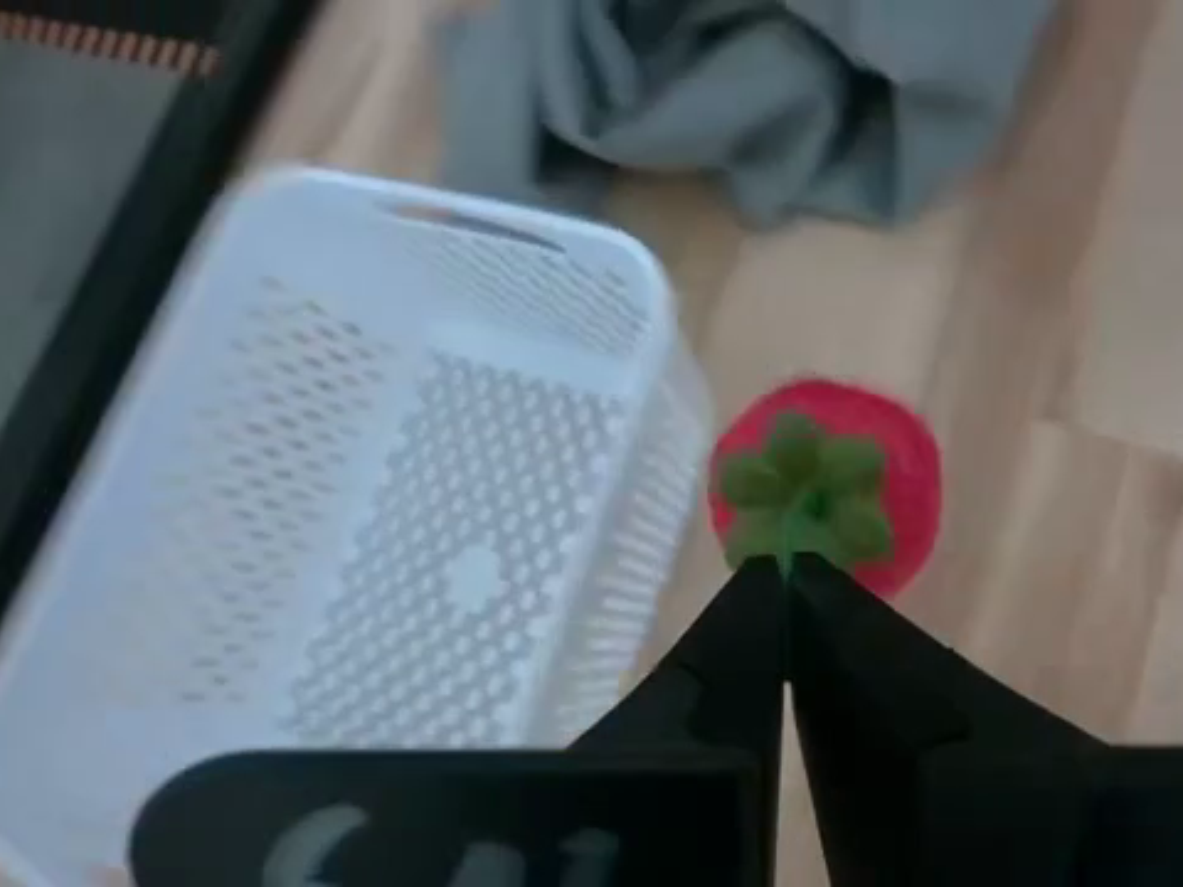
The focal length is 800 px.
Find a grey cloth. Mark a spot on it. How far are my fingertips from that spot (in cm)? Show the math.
Where the fingertips would meet: at (779, 590), depth ~ 11.0 cm
Grey cloth: at (831, 99), depth ~ 25.8 cm
Forward = object depth - fingertip depth = 25.8 - 11.0 = 14.8 cm
Right of the fingertips ~ 3.1 cm
Down from the fingertips ~ -13.3 cm
Total distance = sqrt(forward**2 + right**2 + down**2) = sqrt(14.8**2 + 3.1**2 + (-13.3)**2) = 20.1 cm
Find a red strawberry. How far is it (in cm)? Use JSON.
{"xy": [853, 410], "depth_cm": 12.1}
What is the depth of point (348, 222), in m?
0.246
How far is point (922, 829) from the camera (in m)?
0.056
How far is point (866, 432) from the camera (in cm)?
11.9
